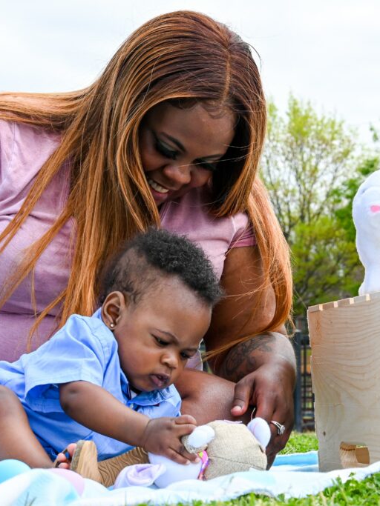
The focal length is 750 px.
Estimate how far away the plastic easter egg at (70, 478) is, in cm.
166.5
